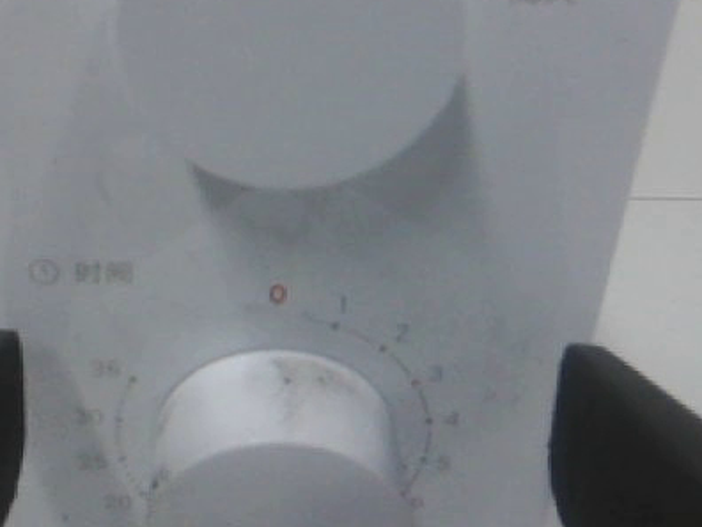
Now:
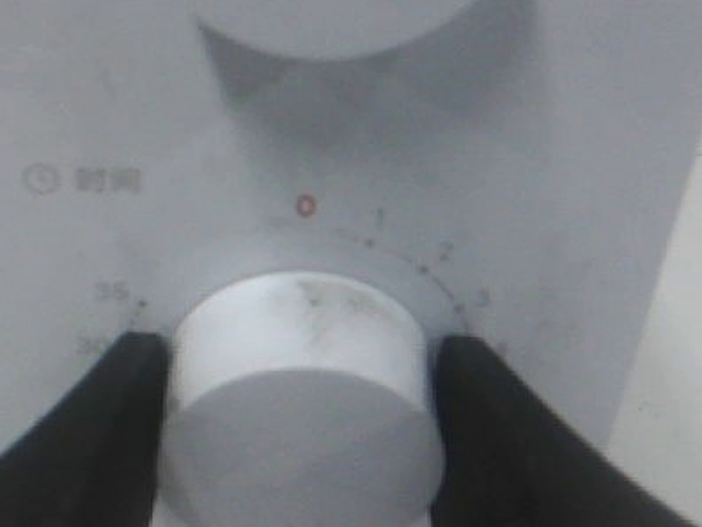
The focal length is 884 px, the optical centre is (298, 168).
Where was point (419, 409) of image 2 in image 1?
[382, 478]
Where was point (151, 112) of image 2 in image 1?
[141, 216]
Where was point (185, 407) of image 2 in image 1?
[173, 477]
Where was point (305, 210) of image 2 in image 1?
[277, 297]
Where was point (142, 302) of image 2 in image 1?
[133, 378]
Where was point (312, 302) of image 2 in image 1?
[286, 379]
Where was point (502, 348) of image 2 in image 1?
[455, 418]
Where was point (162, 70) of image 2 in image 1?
[151, 180]
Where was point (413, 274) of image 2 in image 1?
[374, 352]
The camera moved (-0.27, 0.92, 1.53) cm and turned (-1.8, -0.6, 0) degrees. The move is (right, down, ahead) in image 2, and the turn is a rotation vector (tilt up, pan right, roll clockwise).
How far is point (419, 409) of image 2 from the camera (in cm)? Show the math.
In image 1: (382, 478)
Lens distortion: small
With the camera's turn undone = (382, 478) rotated by (1.8, 0.6, 0) degrees = (390, 447)
Shift in y = 447 - 409 = 38 px
Pixels from centre = 447 - 168 = 279 px
Depth = (focal length · move down - pixels from centre · move ahead) / shift = (884 · 0.92 - 279 · 1.53) / 38 = (813.28 - 426.87) / 38 = 386.41 / 38 = 10.2 cm
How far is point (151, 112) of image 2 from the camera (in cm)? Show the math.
In image 1: (141, 216)
Lens distortion: small
With the camera's turn undone = (141, 216) rotated by (1.8, 0.6, 0) degrees = (151, 188)
Shift in y = 188 - 112 = 76 px
Pixels from centre = 188 - 168 = 20 px
Depth = (focal length · move down - pixels from centre · move ahead) / shift = (884 · 0.92 - 20 · 1.53) / 76 = (813.28 - 30.6) / 76 = 782.68 / 76 = 10.3 cm
